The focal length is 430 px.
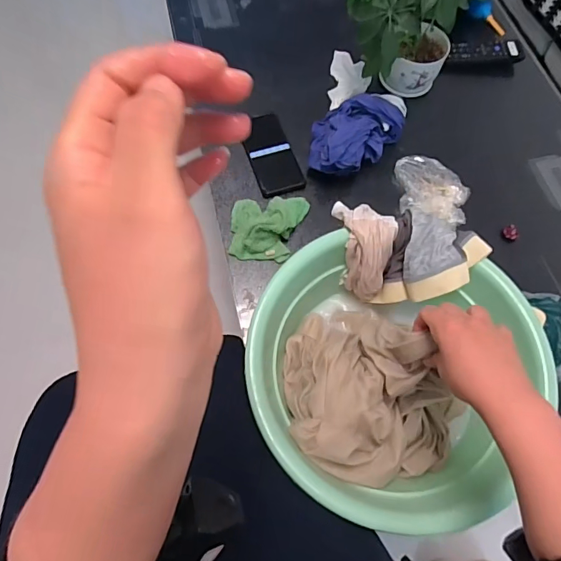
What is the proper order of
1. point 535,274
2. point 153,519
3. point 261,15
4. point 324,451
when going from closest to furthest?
point 153,519
point 324,451
point 535,274
point 261,15

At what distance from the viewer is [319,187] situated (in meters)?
0.74

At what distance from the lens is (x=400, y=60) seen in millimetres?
752

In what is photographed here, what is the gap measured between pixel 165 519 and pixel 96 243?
0.13 meters

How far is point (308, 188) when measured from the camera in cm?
73.8

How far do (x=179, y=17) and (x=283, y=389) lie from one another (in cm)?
79.4

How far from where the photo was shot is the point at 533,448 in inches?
12.24

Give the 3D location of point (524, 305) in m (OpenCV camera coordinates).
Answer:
(0.297, 0.030, 0.528)

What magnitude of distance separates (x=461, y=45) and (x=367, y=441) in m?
0.77

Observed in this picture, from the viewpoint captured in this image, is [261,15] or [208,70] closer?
[208,70]

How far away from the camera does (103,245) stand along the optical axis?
131 millimetres

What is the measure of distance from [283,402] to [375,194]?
0.40m

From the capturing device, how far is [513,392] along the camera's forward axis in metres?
0.33

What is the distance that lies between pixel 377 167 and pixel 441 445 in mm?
467

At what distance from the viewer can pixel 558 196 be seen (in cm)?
75.2

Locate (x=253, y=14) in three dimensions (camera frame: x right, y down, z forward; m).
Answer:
(-0.056, -0.557, 0.910)

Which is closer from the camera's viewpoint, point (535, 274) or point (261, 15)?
point (535, 274)

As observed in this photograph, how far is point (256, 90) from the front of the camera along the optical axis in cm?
82.5

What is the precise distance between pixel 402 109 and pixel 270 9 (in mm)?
401

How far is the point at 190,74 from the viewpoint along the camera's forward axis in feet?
0.51

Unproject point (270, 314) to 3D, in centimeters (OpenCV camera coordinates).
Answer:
(-1.2, 4.1, 52.8)

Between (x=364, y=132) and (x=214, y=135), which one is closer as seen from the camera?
(x=214, y=135)

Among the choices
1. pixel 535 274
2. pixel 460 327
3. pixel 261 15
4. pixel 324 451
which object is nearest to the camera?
pixel 460 327
